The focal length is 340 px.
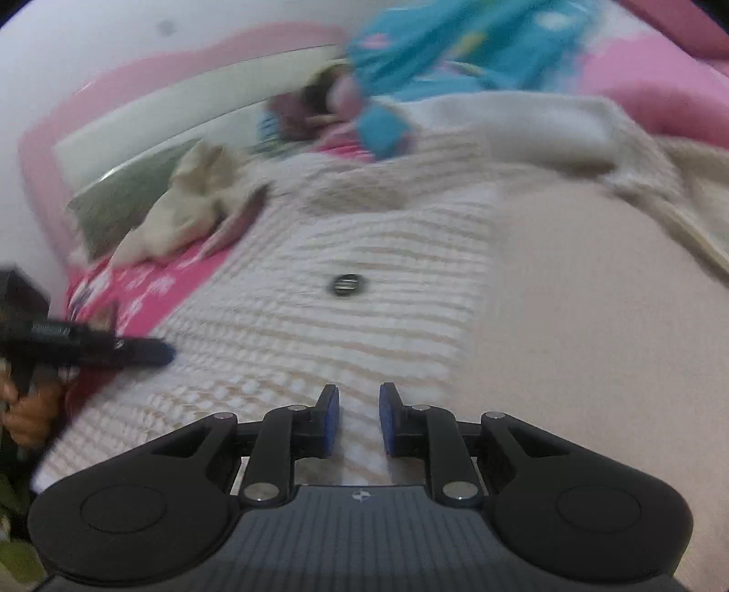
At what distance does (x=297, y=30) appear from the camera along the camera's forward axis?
1.12 m

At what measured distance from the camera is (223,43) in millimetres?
920

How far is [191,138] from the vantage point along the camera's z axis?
94.4 cm

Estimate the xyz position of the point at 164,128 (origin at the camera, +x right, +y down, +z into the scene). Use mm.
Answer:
(-680, -631, 865)

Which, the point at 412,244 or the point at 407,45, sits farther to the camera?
the point at 407,45

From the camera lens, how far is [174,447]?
70 mm

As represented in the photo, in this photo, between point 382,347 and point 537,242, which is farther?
point 537,242

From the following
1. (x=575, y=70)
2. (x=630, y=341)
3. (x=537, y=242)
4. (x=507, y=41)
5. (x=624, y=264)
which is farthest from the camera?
(x=507, y=41)

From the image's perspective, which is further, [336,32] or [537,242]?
[336,32]

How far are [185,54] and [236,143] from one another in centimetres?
44.8

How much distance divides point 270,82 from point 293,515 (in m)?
1.48

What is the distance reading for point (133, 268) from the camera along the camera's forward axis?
427mm

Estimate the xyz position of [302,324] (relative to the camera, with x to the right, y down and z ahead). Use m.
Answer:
(-0.042, 0.006, 0.223)

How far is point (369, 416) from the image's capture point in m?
0.14

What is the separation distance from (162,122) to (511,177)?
43.66 inches

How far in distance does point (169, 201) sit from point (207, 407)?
0.46 metres

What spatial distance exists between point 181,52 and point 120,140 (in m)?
0.42

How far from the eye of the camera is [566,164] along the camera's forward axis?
0.34 meters

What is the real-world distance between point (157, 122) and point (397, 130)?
93.7 cm

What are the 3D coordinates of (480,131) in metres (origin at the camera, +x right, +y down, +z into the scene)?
(0.140, -0.225, 0.356)

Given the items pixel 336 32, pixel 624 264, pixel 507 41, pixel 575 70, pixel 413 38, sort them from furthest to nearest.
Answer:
1. pixel 336 32
2. pixel 413 38
3. pixel 507 41
4. pixel 575 70
5. pixel 624 264

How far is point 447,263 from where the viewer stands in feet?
0.81

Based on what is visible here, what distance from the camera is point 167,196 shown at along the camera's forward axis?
472mm
